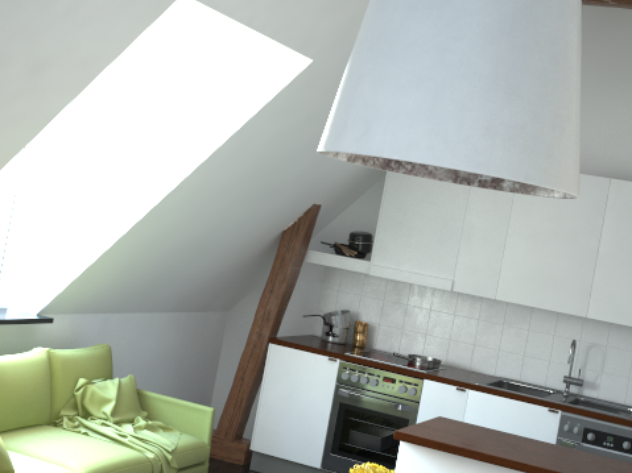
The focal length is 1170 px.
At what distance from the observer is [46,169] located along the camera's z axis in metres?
6.68

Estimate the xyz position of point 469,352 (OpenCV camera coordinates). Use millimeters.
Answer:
(1070, 809, 8235)

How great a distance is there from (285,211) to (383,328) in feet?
4.12

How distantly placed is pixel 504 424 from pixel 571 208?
4.75 ft

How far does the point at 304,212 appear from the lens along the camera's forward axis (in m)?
8.09

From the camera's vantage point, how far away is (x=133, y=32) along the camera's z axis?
188 inches

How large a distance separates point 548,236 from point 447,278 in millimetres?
725

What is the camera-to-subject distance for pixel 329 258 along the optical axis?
8186mm

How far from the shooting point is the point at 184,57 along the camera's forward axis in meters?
6.39

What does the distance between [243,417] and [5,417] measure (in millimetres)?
2631

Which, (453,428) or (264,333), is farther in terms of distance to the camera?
(264,333)

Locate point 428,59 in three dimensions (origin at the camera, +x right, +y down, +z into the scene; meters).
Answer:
(0.27, -0.43, 2.81)

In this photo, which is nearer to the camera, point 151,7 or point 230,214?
point 151,7

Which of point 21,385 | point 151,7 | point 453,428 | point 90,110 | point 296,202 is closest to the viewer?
point 151,7

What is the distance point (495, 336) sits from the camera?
8166mm

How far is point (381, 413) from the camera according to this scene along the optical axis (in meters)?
7.67

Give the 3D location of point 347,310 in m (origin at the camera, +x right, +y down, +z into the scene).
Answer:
(0.23, 0.53, 8.50)

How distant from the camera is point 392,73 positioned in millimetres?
2853

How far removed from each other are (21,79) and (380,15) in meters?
2.09

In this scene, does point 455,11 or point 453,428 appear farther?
point 453,428

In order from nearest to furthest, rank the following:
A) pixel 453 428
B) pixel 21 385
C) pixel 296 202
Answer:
pixel 453 428
pixel 21 385
pixel 296 202

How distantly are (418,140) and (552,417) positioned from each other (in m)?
4.83

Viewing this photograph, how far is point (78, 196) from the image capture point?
6.59 metres
